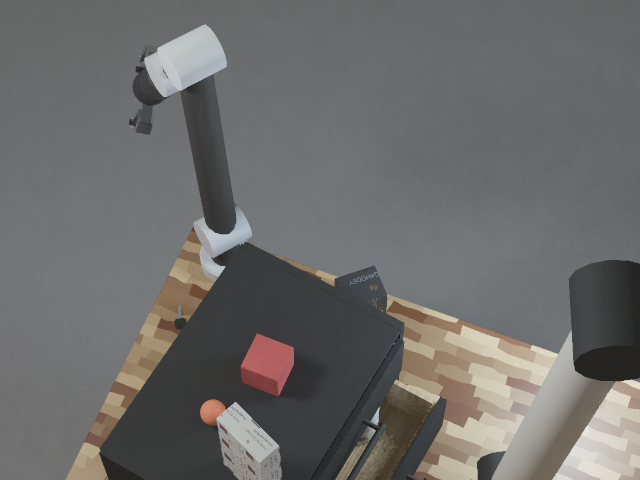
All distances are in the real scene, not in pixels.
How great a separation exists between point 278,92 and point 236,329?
156.4 centimetres

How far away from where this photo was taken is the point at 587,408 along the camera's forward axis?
6.283ft

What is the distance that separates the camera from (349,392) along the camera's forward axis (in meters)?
2.265

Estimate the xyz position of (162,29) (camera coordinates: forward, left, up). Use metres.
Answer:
(3.893, 0.410, 0.548)

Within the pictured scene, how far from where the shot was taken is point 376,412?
241.7 centimetres

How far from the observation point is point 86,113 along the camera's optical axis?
3765 mm

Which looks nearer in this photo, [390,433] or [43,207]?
[390,433]

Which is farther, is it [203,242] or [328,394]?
[203,242]

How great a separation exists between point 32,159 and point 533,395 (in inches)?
64.45

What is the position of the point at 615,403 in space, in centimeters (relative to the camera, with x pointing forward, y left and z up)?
(255.0, -50.4, -27.9)

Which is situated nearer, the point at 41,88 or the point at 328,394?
the point at 328,394

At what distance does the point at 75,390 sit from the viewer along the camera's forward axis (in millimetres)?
3397

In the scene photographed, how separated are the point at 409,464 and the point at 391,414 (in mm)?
170

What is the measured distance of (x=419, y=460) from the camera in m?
2.454

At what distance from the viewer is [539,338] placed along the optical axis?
11.340ft

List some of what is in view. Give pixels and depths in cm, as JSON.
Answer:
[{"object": "ball", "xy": [211, 411], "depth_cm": 221.0}, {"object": "box", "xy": [247, 447], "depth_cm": 203.3}]

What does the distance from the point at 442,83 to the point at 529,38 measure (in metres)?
0.271

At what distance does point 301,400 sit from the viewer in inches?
88.94
